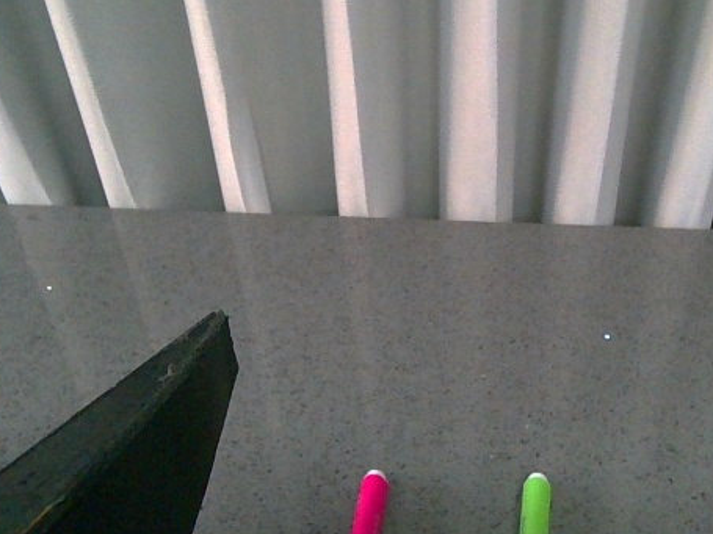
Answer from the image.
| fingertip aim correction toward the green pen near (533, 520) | right 51mm, down 264mm |
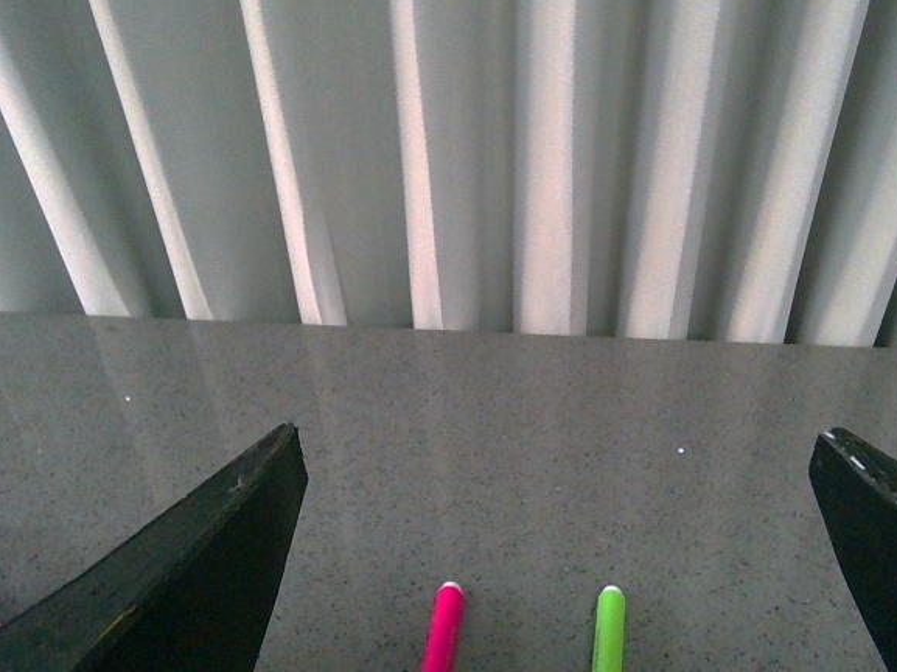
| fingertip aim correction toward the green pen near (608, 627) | right 55mm, down 262mm |
